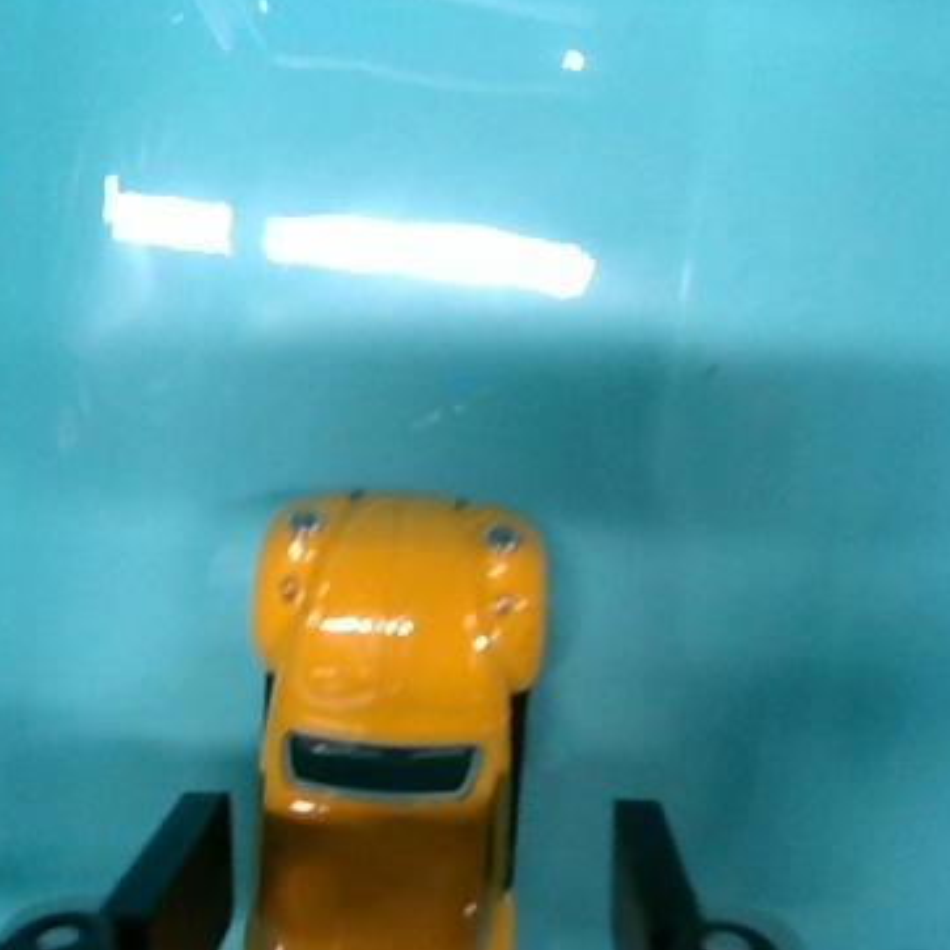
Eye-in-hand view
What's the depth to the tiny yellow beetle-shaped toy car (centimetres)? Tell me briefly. Maybe 15.7 cm.
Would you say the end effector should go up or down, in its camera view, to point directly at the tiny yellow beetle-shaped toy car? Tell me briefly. Move the hand up.
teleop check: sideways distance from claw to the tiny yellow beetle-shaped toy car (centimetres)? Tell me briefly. 0.5 cm to the left or so.
